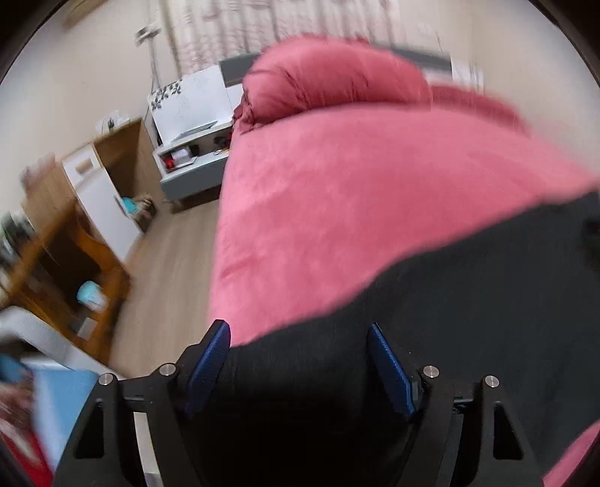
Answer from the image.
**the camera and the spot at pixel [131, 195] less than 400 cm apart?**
yes

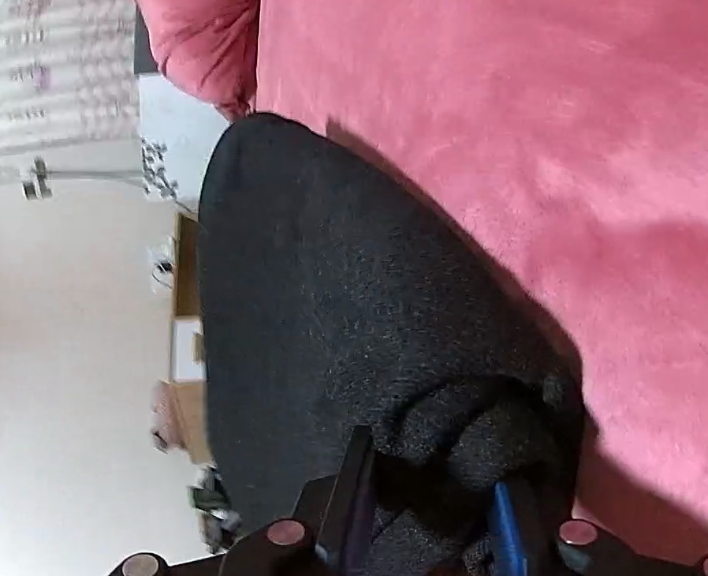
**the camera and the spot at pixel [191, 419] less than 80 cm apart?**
no

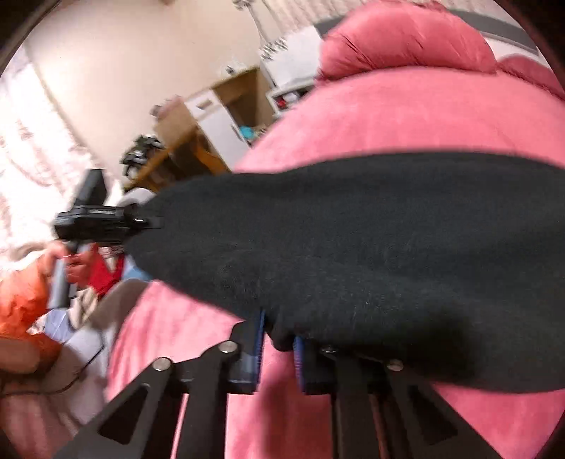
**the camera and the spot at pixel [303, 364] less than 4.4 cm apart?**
no

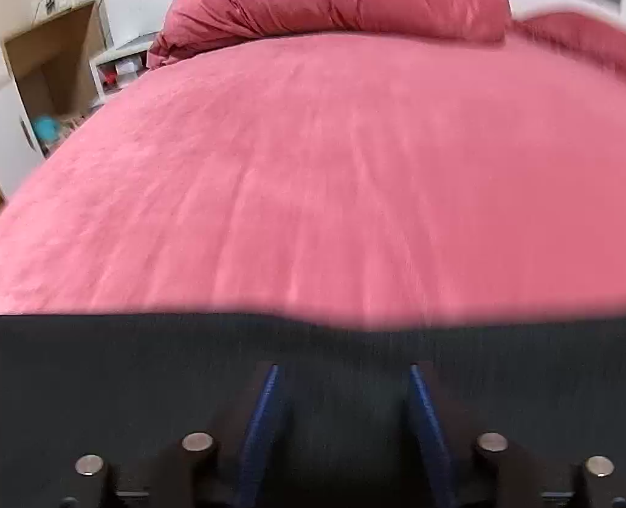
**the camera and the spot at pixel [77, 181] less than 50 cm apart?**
yes

